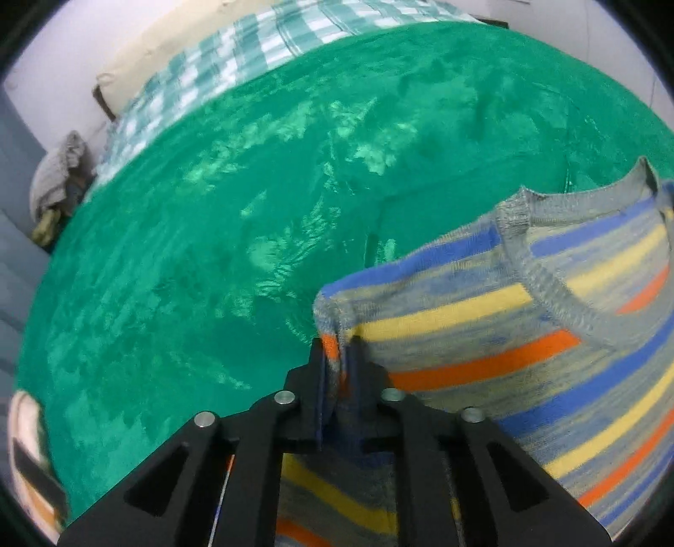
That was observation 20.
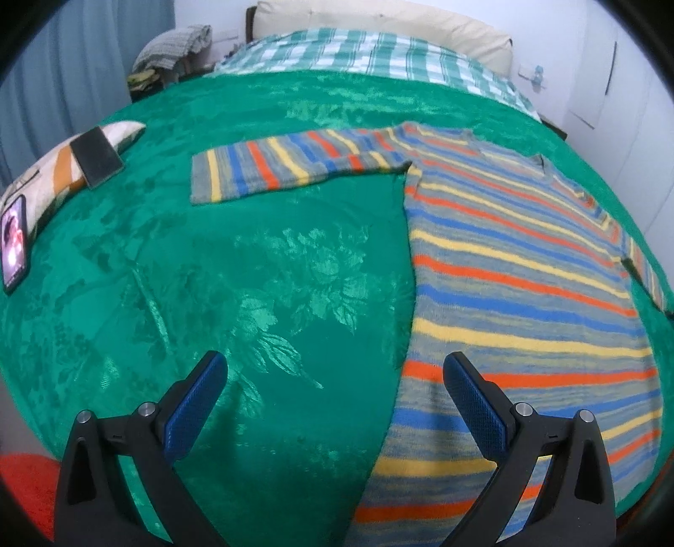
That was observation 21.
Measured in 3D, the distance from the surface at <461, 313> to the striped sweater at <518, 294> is 6.2 centimeters.
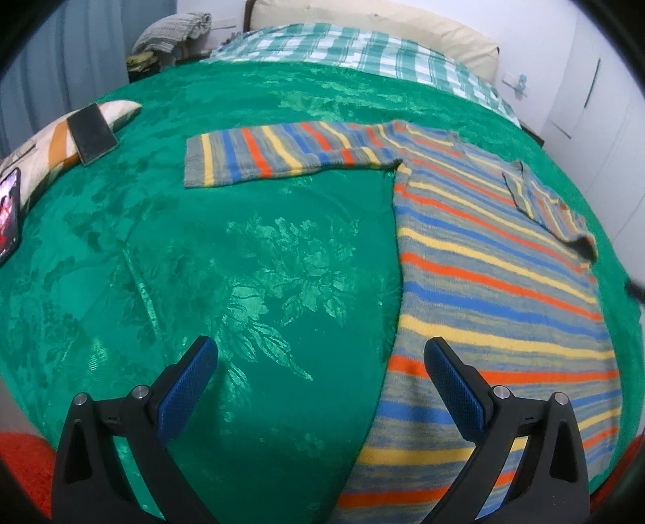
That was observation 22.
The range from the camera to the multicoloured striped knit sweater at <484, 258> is 18.8 centimeters.
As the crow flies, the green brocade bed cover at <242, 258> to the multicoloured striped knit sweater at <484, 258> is 20.3 centimeters.
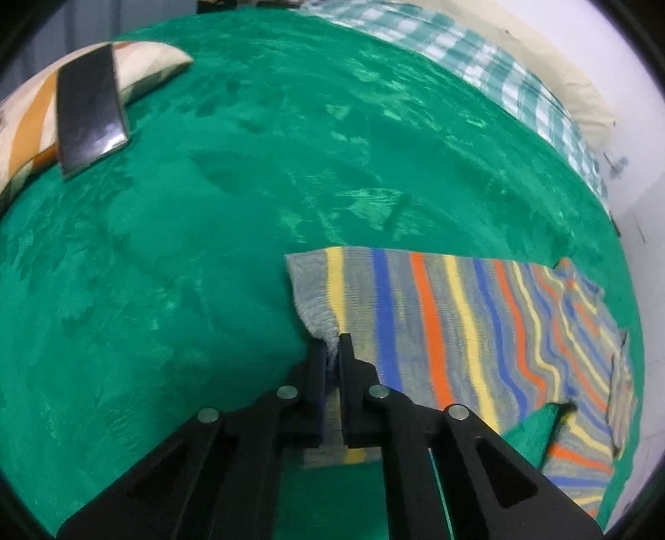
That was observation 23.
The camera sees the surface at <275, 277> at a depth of 12.4 centimeters.
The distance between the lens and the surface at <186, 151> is 14.6 centimeters.
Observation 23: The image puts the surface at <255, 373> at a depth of 10.4 centimeters.
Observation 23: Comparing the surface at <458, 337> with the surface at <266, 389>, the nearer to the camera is the surface at <266, 389>.
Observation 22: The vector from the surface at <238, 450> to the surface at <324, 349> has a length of 7.7 centimeters.
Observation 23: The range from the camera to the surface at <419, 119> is 23.6 centimeters.
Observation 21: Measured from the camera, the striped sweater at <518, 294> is 16.4 centimeters away.
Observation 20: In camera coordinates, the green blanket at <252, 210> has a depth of 17.5 centimeters.
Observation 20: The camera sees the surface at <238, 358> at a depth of 12.4 centimeters.
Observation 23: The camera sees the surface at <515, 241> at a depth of 18.6 centimeters.
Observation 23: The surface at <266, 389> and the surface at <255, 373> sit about 0.9 centimeters from each other.
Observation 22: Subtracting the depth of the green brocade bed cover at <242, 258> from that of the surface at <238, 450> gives -6.9 centimeters.
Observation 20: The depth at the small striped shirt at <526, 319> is 8.5 centimeters.
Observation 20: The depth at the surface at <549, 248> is 9.1 centimeters.
